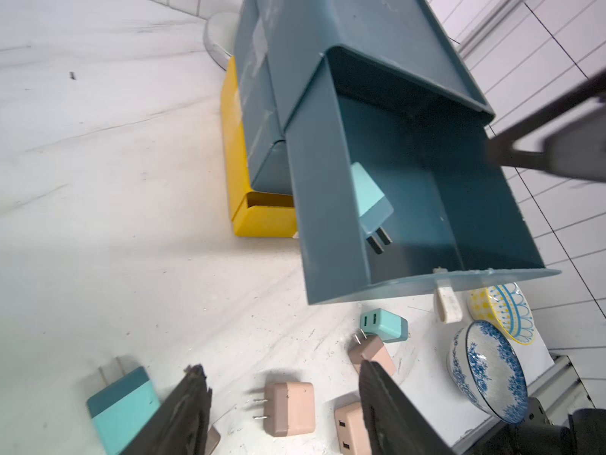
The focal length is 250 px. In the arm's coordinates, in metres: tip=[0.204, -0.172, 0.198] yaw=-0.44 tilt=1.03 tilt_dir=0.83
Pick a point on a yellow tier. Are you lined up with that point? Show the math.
Yellow tier: at (245, 177)
Where the gripper would land, going straight down: (187, 373)
Gap right in the image ≈ 0.019 m
Gap up in the image ≈ 0.171 m
Image right, in the arm's axes = (cos(yaw), sin(yaw)) = (cos(-0.44), sin(-0.44)) = (0.905, -0.426)
Image up, in the arm's axes = (-sin(yaw), cos(yaw)) = (0.426, 0.905)
Move = gap right * image right + gap up * image up = 0.019 * (0.905, -0.426) + 0.171 * (0.426, 0.905) = (0.090, 0.147) m
New position = tip + move = (0.204, -0.172) + (0.090, 0.147) = (0.294, -0.025) m
Distance to move = sqrt(0.090^2 + 0.147^2) = 0.172 m
Lined up (within 0.02 m)? 0.172 >= 0.02, so no
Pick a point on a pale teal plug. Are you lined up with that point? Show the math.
Pale teal plug: at (370, 201)
Where the gripper would land, going straight down: (187, 373)
Gap right in the image ≈ 0.074 m
Gap up in the image ≈ 0.096 m
Image right, in the arm's axes = (cos(yaw), sin(yaw)) = (cos(-0.44), sin(-0.44)) = (0.905, -0.426)
Image up, in the arm's axes = (-sin(yaw), cos(yaw)) = (0.426, 0.905)
Move = gap right * image right + gap up * image up = 0.074 * (0.905, -0.426) + 0.096 * (0.426, 0.905) = (0.108, 0.055) m
New position = tip + move = (0.204, -0.172) + (0.108, 0.055) = (0.312, -0.117) m
Distance to move = sqrt(0.108^2 + 0.055^2) = 0.121 m
Lined up (within 0.02 m)? 0.121 >= 0.02, so no
